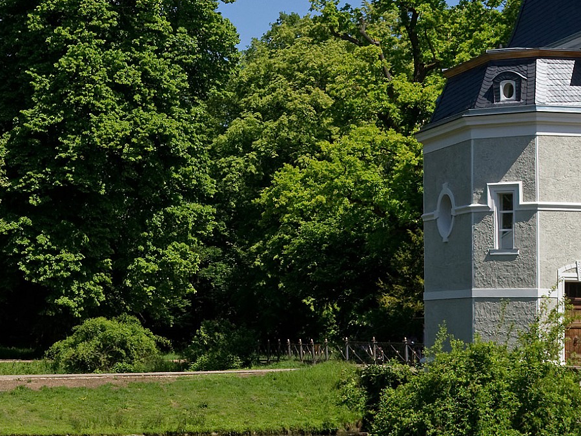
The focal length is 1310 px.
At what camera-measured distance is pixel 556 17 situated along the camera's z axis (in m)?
27.4

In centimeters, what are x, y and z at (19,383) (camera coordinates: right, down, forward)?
(-577, 353, 2756)

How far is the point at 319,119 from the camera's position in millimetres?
40079

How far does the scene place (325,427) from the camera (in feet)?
92.0

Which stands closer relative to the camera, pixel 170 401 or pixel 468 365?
pixel 468 365

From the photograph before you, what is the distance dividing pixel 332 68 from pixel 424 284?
9466 millimetres

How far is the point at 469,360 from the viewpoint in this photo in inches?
790

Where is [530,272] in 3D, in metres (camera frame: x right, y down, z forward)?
(4.35, 0.99, 24.64)

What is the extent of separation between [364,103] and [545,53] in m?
10.6

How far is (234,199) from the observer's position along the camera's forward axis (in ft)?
150

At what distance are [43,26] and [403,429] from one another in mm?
18785

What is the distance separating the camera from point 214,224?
39.2m

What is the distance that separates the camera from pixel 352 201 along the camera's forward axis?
34678 mm

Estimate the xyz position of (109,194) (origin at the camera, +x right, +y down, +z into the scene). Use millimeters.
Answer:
(-4970, -641, 35765)

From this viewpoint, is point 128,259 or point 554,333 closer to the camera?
point 554,333

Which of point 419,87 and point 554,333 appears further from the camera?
point 419,87

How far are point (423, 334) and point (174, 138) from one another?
8.74 m

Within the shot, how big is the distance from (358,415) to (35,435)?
672cm

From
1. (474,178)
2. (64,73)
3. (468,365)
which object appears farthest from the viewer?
(64,73)

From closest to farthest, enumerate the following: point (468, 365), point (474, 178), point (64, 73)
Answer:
point (468, 365) → point (474, 178) → point (64, 73)

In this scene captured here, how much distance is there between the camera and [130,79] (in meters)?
34.8

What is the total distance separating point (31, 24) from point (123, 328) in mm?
9046

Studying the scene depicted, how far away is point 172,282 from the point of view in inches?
1472
